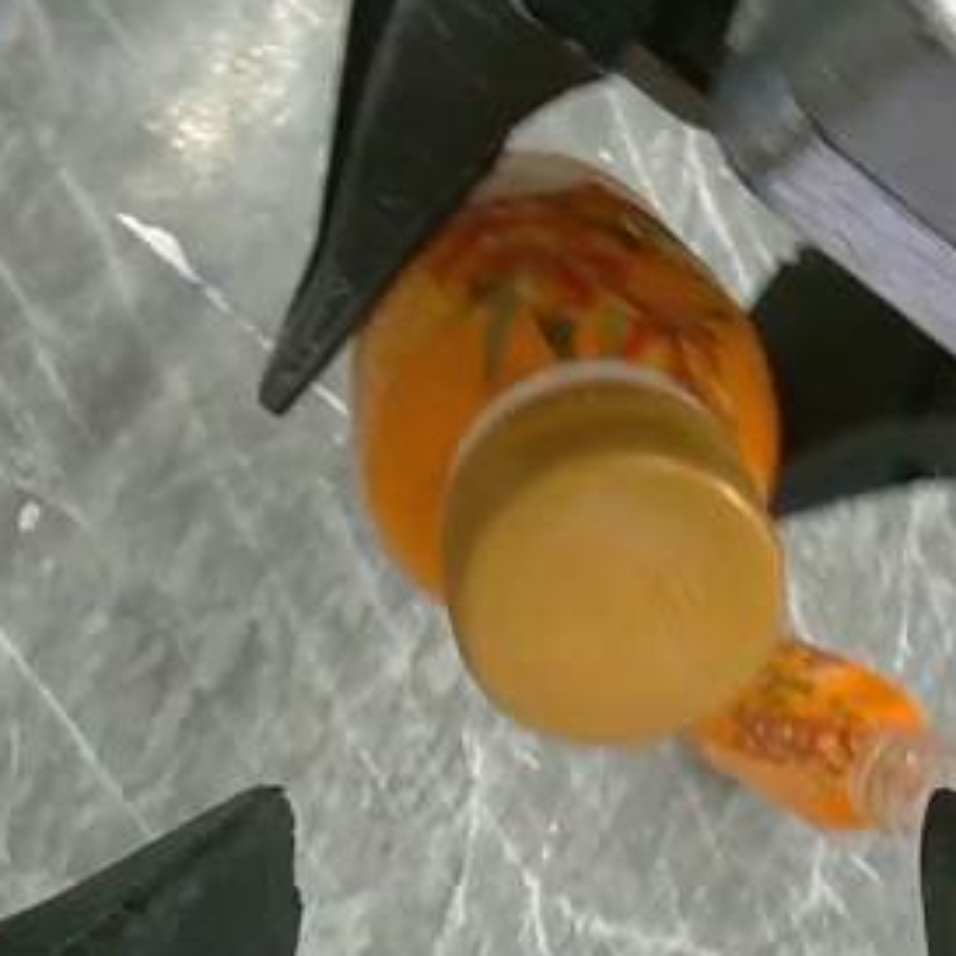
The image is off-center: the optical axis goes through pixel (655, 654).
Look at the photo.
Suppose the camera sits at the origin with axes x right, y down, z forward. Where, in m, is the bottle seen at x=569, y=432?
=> [-0.010, -0.025, 0.157]
